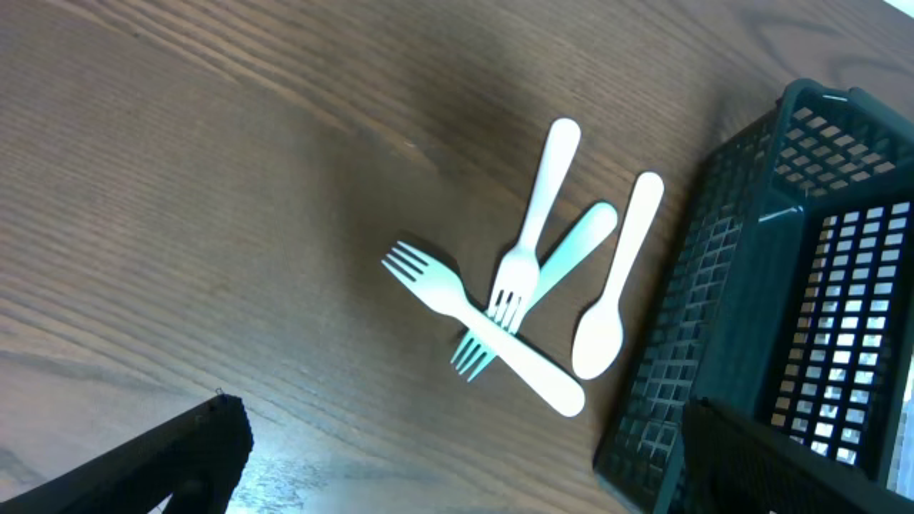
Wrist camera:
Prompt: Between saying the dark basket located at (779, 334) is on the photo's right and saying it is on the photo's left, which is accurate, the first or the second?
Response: the first

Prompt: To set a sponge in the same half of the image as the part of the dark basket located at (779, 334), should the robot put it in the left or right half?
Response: right

